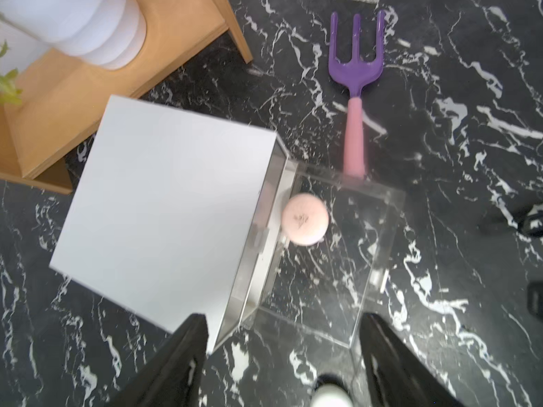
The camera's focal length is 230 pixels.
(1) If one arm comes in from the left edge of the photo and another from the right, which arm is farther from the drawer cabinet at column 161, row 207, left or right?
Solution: Right.
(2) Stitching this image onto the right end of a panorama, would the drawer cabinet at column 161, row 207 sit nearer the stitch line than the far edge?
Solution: Yes.
